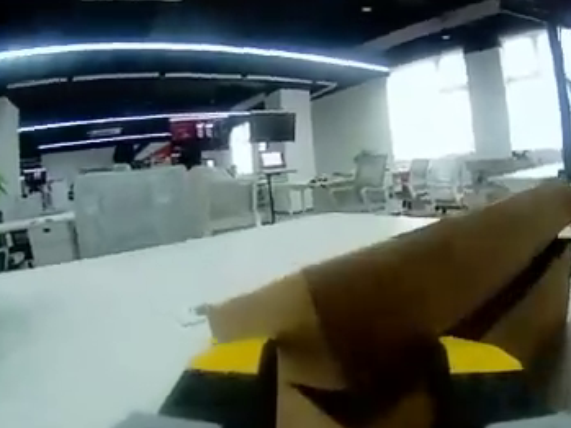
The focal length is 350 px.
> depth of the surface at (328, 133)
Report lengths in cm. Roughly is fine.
It's about 609cm away.
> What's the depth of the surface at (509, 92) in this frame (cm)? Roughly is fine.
Close to 371cm.
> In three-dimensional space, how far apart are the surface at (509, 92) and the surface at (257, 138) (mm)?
It's about 3399mm.
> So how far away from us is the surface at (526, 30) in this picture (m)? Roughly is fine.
About 3.25m.
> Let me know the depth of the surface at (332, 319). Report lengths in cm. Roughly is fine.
9cm.
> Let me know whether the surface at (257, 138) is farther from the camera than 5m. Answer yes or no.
no
